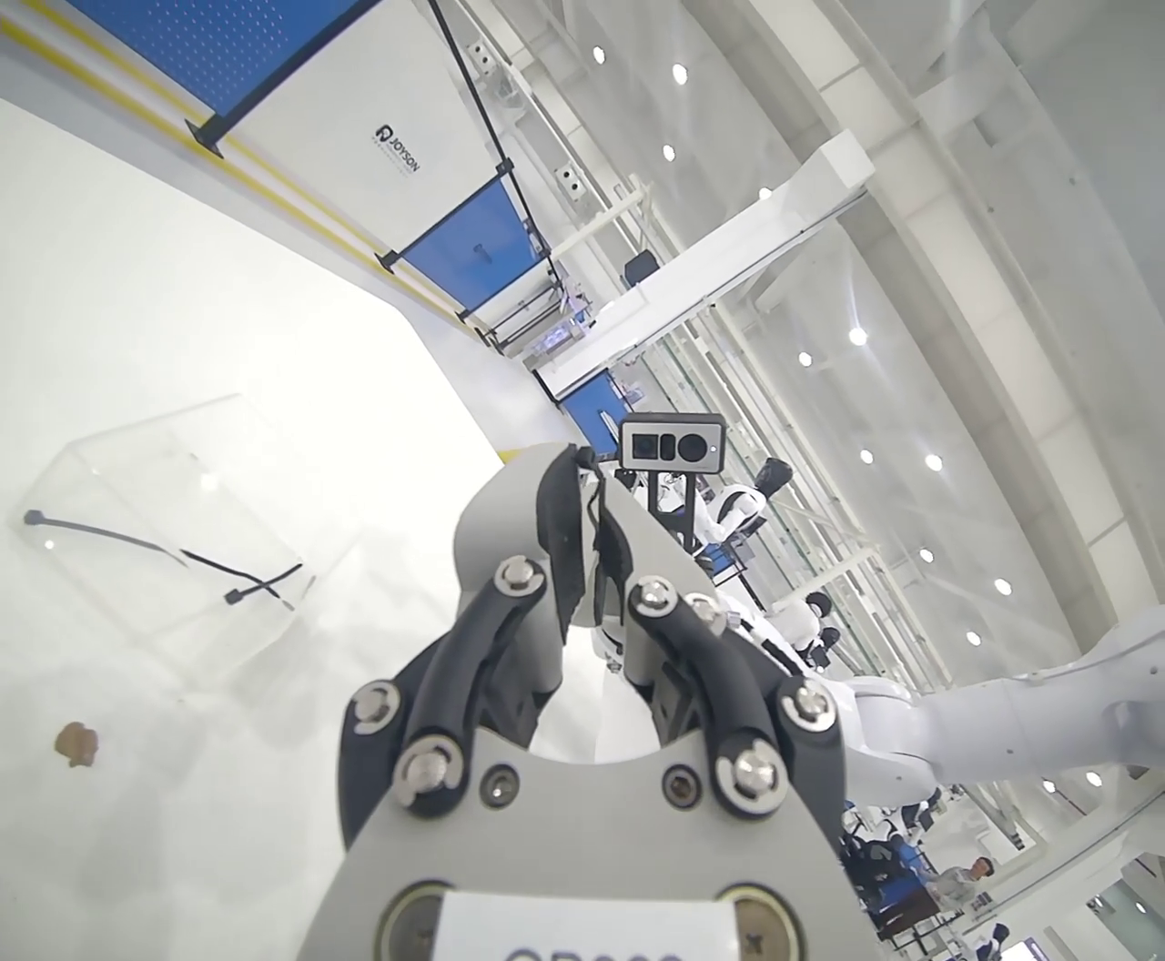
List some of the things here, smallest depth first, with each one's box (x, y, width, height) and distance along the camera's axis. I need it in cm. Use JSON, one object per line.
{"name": "clear plastic box", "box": [12, 395, 345, 292], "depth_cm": 19.5}
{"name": "depth camera", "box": [619, 412, 107, 62], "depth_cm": 26.9}
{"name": "blue and white partition", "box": [68, 0, 480, 318], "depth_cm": 198.5}

